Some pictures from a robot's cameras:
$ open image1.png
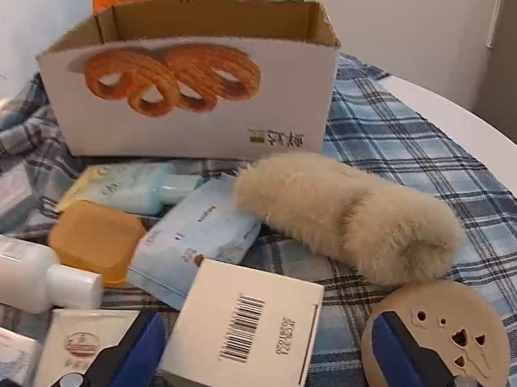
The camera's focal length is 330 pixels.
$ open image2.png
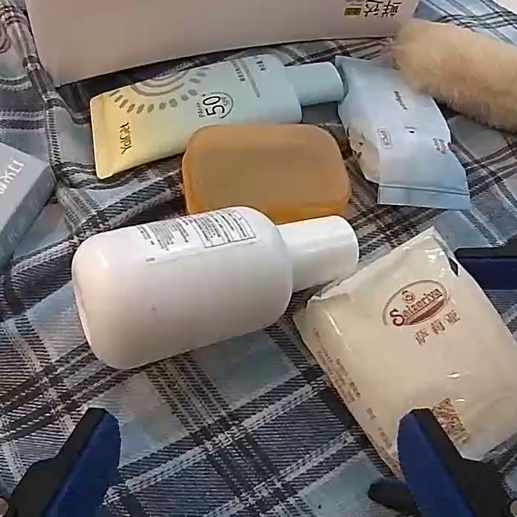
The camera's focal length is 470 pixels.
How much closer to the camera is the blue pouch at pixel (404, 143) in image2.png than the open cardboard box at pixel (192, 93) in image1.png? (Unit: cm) 3.2 centimetres
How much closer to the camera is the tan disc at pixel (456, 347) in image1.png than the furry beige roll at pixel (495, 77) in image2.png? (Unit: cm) 4.9 centimetres
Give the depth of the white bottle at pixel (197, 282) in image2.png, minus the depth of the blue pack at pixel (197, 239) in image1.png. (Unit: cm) -3.8 centimetres
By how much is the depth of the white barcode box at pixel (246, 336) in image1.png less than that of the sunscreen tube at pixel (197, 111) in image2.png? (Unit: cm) 6.6 centimetres
